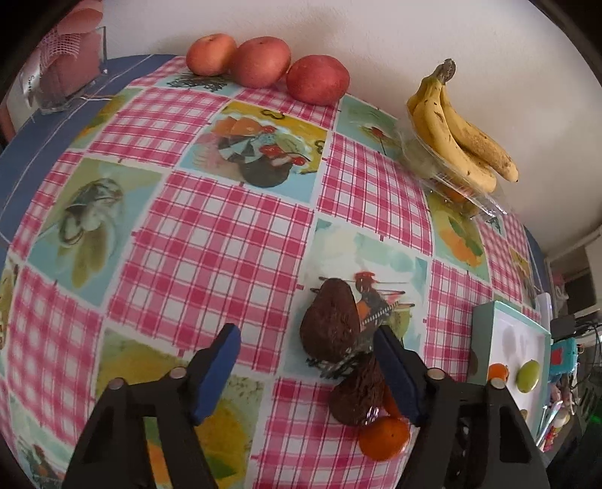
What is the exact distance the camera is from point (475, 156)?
22.2 cm

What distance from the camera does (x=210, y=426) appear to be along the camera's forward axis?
0.353 feet

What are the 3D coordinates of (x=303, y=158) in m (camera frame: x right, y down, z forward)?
(-0.001, -0.095, 0.192)

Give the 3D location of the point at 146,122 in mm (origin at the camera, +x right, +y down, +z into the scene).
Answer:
(-158, -142, 157)

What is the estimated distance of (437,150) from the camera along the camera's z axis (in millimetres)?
187

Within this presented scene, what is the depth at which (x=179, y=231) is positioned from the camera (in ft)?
0.463

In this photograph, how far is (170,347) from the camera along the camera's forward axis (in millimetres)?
117

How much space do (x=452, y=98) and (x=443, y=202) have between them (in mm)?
187

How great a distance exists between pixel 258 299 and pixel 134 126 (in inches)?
8.39

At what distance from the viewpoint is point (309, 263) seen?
0.534 feet

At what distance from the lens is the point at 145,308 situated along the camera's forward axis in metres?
0.119

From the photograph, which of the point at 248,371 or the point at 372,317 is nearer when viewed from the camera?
the point at 248,371

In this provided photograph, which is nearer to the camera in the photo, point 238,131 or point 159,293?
point 159,293

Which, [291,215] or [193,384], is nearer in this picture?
[193,384]

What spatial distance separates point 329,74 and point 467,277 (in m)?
0.274

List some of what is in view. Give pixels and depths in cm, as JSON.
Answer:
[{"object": "dark wrinkled fruit", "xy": [331, 320], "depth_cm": 12.6}]

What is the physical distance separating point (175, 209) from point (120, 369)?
4.62 inches

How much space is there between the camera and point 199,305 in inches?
5.18
